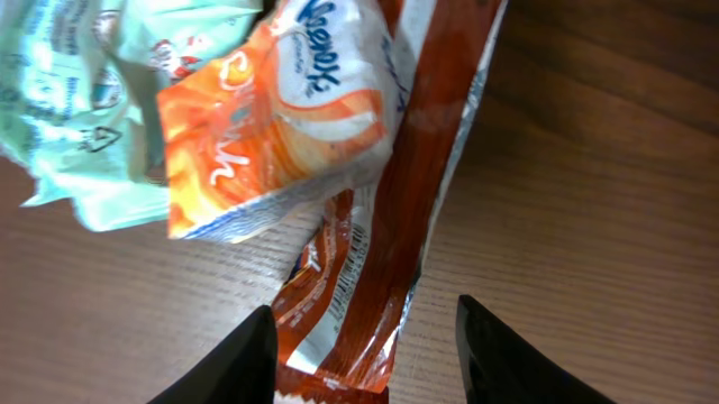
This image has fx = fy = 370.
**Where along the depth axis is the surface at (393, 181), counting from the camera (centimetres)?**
10.1

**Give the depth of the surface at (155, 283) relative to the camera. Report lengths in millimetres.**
146

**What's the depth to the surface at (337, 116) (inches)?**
2.9

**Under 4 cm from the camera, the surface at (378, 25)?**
No

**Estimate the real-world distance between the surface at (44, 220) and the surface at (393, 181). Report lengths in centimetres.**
13.9

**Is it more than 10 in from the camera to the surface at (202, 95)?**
No

